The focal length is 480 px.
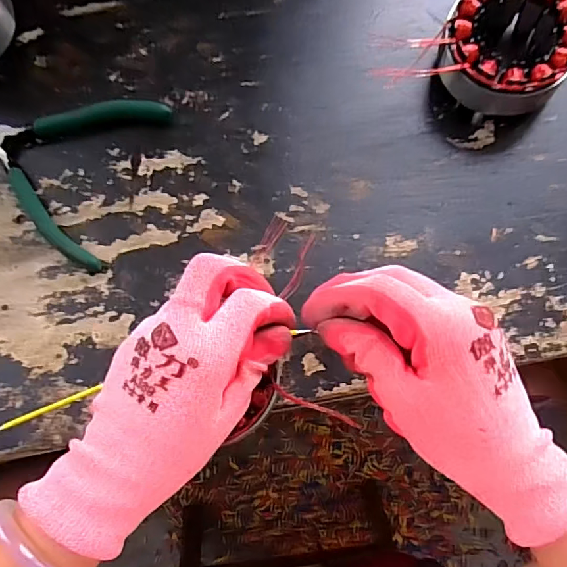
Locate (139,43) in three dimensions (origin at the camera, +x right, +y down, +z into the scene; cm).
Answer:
(-11.0, -17.8, 40.1)

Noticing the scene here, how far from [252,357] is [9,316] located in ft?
0.64

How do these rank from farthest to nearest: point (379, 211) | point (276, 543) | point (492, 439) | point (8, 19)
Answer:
1. point (276, 543)
2. point (8, 19)
3. point (379, 211)
4. point (492, 439)

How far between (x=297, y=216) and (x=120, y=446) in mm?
206

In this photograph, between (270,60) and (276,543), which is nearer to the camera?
(270,60)

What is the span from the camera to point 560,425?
652 mm

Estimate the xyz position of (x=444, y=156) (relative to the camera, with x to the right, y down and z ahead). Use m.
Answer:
(0.116, -0.086, 0.366)

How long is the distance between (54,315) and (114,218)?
0.08m

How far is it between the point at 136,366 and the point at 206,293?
4.9 cm

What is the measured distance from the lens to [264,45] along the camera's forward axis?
400 millimetres

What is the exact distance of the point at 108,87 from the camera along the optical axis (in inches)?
15.32

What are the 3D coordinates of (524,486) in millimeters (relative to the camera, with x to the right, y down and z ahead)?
(107, 91, 202)

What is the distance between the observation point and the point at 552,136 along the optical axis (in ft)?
1.21

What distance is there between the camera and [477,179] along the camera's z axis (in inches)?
14.15

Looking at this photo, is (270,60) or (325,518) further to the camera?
(325,518)

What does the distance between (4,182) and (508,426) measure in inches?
14.47

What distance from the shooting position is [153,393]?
0.695ft

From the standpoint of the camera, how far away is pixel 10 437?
300mm

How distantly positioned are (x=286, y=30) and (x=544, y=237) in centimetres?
24.5

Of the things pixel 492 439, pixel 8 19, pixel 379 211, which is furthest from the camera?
pixel 8 19

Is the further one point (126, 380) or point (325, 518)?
point (325, 518)

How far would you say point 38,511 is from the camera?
7.87 inches

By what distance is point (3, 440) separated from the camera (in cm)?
29.9
